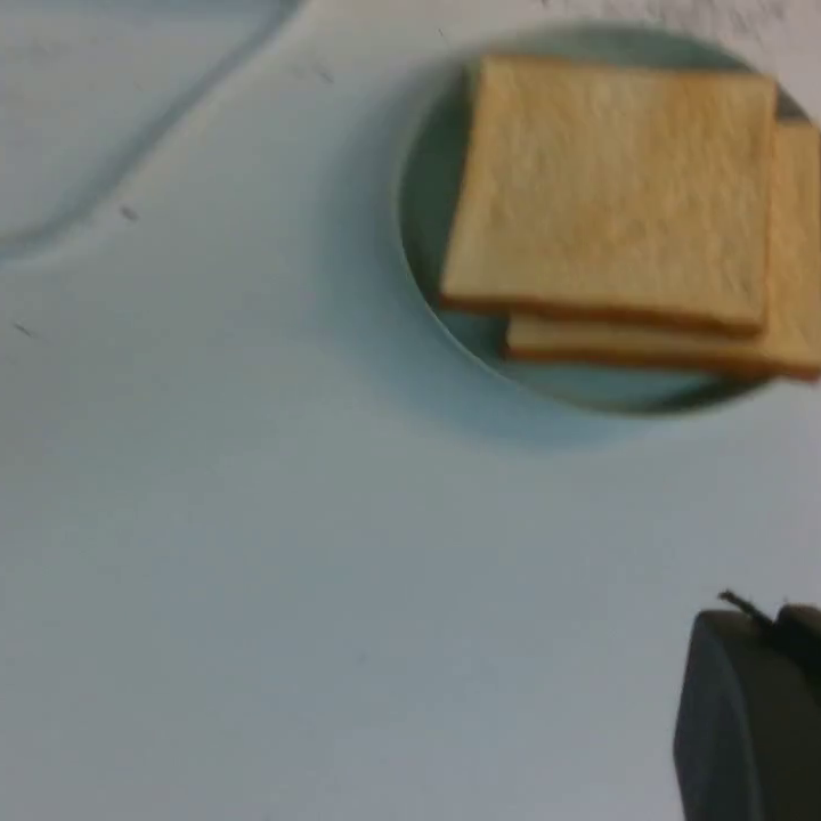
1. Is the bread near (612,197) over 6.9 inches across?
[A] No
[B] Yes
A
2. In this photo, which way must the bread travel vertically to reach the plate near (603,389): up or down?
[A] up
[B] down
B
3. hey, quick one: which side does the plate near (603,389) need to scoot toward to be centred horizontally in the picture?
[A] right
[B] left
B
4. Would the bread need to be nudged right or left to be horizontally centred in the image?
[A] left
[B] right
A
